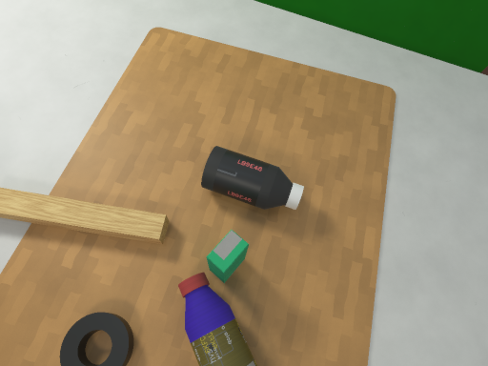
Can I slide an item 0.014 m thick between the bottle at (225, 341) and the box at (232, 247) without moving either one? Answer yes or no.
No.
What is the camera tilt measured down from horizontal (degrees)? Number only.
65
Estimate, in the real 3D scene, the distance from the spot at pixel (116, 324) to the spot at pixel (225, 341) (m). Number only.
0.114
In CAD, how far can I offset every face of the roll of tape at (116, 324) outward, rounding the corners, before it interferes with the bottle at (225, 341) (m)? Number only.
0.056
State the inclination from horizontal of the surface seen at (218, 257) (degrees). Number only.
1
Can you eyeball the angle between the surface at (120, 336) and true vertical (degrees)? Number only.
90
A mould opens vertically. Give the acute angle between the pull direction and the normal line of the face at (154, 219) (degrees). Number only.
0
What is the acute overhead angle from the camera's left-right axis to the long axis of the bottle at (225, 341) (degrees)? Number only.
63
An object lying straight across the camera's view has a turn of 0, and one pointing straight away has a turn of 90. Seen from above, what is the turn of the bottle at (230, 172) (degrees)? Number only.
20
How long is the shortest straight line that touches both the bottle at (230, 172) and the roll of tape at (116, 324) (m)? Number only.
0.163
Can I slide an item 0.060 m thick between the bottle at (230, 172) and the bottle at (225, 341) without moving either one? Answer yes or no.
Yes.
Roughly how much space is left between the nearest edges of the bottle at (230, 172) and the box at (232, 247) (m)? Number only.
0.051
